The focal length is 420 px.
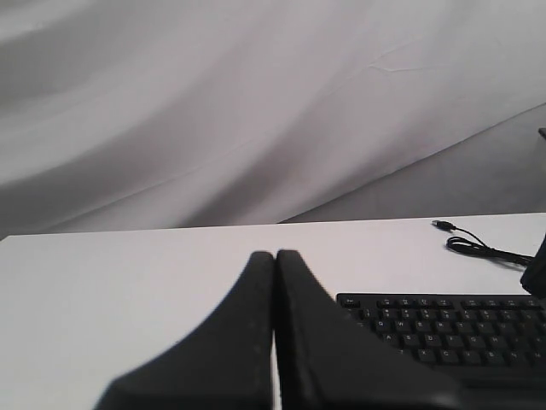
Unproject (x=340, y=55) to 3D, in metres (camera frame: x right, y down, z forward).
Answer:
(0.102, -0.192, 0.618)

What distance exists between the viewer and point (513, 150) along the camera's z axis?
26.51 inches

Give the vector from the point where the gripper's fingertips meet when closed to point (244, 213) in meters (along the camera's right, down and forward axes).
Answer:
(-0.051, 0.018, 0.653)

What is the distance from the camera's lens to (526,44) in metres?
0.603

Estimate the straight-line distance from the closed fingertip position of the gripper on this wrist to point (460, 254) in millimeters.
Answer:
390

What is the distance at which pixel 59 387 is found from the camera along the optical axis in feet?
1.268

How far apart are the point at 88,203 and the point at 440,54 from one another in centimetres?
64.8

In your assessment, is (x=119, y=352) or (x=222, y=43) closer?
(x=119, y=352)

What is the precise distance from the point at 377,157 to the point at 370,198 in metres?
0.081

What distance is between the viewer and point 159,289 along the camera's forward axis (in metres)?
0.489

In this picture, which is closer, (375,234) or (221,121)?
(375,234)

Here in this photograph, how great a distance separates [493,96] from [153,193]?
0.581m

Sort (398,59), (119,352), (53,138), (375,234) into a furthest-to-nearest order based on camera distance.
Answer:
(53,138)
(398,59)
(375,234)
(119,352)

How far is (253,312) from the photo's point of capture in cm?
8.1

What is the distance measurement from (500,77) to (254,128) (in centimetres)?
37.7

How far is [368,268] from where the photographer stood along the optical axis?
1.498 ft

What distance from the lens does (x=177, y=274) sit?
50.9 centimetres

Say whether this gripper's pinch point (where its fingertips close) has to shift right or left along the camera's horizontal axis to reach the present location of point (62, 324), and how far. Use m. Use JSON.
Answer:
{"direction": "left", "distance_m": 0.230}

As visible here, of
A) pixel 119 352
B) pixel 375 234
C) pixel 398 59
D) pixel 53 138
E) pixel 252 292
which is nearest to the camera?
pixel 252 292

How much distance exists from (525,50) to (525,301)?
42.4cm

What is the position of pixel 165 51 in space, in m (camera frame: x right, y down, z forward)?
(-0.159, -0.202, 0.636)

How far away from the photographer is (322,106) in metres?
0.657

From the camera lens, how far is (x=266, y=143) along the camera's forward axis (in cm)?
69.8

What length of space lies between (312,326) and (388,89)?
2.023 ft

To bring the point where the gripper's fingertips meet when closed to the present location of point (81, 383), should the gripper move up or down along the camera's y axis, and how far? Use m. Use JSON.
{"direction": "down", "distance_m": 0.147}

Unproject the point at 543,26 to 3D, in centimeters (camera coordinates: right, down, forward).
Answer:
(38.0, -22.2, 59.1)
